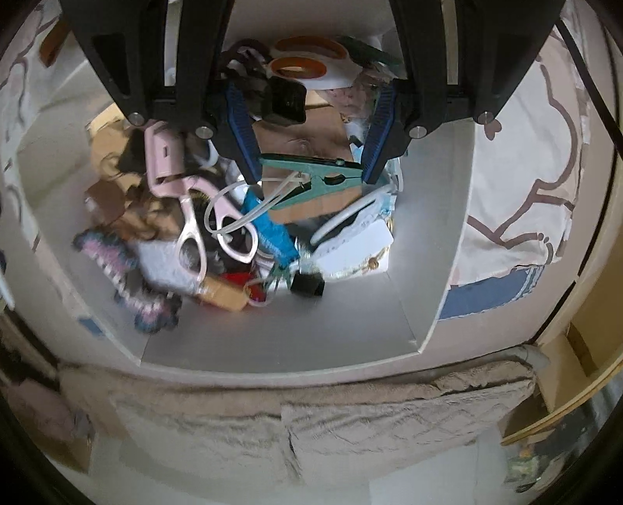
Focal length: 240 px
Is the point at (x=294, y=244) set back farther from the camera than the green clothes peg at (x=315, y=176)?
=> Yep.
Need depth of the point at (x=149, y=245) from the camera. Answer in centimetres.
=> About 18.7 cm.
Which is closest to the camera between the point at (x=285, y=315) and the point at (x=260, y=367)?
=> The point at (x=260, y=367).
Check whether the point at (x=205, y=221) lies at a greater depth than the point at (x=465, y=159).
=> Yep.
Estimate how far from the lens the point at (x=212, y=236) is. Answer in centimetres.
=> About 17.1 cm.
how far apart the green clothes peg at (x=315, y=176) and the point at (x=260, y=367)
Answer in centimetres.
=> About 17.7 cm.
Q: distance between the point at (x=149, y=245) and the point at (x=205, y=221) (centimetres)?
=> About 8.2 cm.
